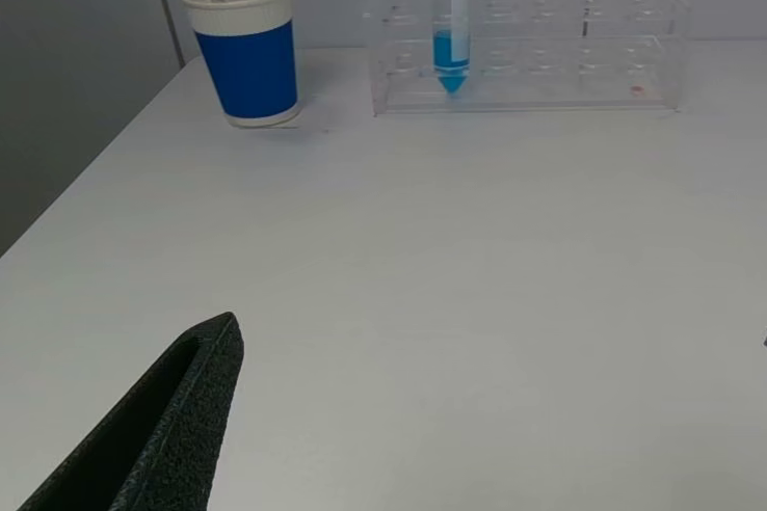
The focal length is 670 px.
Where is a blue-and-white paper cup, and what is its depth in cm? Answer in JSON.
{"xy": [246, 34], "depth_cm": 47.2}
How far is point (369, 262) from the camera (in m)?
0.372
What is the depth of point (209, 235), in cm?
40.0
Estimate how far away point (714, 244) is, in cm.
37.1
